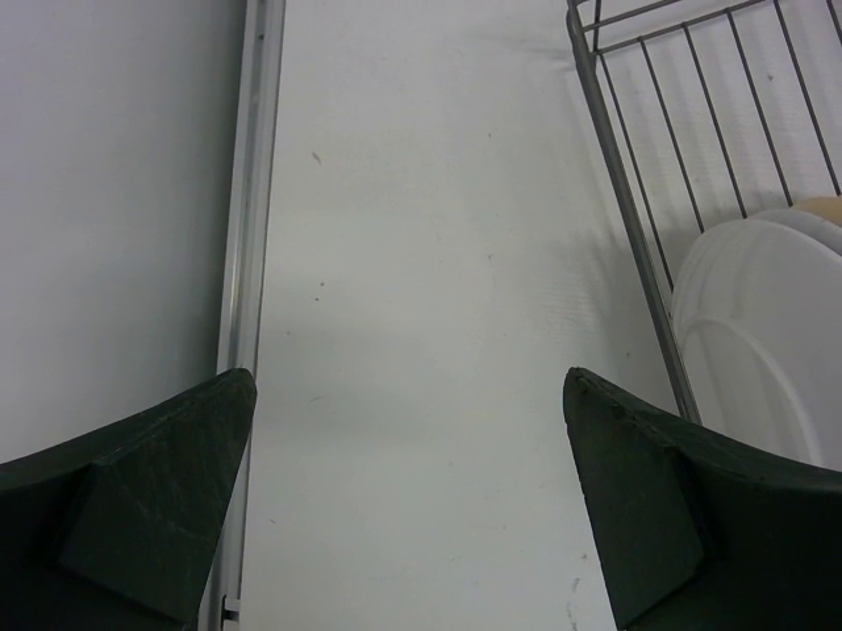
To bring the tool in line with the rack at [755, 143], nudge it right.
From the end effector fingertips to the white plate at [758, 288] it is 18.7 centimetres.
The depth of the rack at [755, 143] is 36.1 centimetres.
